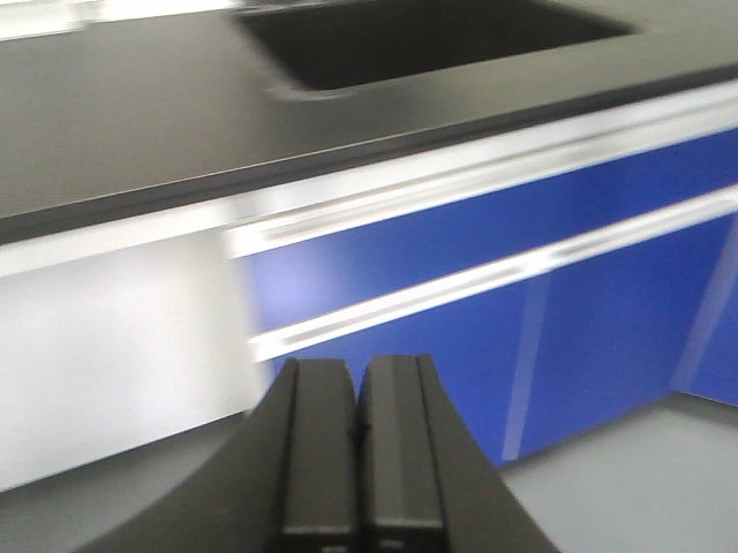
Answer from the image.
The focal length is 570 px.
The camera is 23.0 centimetres above the work surface.
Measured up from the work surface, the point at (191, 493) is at 16.2 centimetres.
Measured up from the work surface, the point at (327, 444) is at 15.2 centimetres.
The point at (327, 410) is 14.9 centimetres above the work surface.
